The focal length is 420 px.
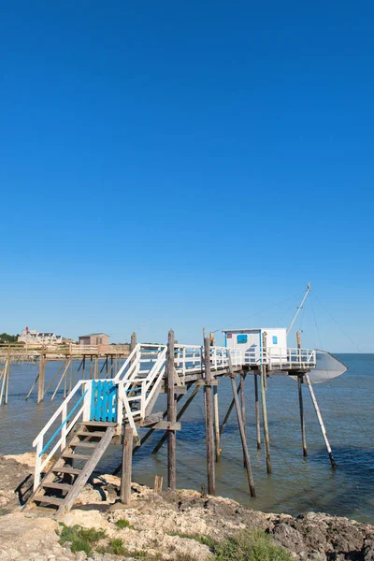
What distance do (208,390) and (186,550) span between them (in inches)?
264

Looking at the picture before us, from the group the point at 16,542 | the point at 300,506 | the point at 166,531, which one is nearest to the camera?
the point at 16,542

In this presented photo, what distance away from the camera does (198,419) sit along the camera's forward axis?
2923cm

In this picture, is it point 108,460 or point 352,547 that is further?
point 108,460

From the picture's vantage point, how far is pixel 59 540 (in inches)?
283

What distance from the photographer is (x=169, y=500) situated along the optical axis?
10.7 meters

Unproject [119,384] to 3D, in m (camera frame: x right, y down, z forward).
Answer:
(-1.66, 2.55, 10.27)

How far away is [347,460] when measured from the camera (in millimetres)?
19359

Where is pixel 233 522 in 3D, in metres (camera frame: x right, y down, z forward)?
(1.04, 5.45, 9.47)

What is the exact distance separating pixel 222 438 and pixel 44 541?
55.9 ft

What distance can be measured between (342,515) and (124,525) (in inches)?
313

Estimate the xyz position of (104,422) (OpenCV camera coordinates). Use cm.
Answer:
(-204, 348, 1032)

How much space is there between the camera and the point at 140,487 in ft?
40.9

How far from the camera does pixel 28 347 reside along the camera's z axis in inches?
1469

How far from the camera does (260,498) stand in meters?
14.0

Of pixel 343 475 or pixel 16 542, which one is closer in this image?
pixel 16 542

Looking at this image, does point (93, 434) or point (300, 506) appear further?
point (300, 506)

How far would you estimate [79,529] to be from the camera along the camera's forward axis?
7.85 m

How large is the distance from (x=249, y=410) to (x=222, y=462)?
54.7 ft

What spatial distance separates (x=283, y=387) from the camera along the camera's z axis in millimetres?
60281

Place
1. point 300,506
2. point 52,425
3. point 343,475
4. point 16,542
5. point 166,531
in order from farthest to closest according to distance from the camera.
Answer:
point 52,425 > point 343,475 > point 300,506 > point 166,531 > point 16,542

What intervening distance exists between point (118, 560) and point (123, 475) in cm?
319

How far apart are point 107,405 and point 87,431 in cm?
85
